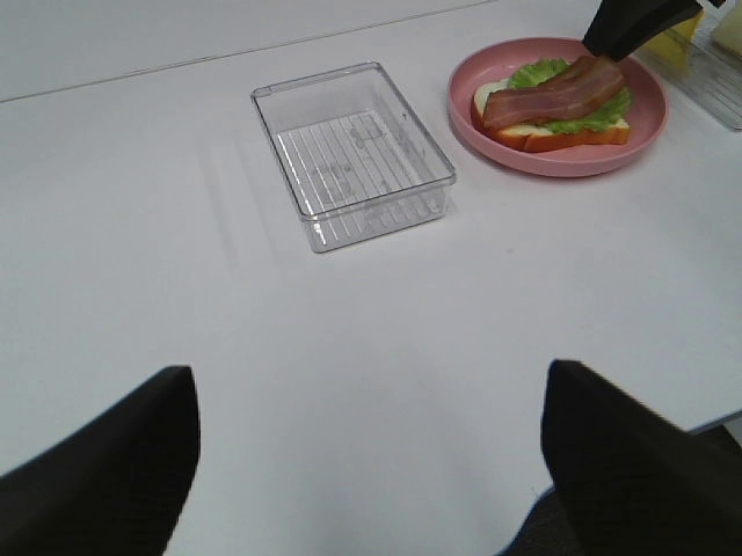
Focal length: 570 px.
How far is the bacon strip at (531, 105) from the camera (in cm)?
52.7
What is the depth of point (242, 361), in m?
0.411
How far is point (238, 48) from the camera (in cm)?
69.6
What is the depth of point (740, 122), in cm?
56.3
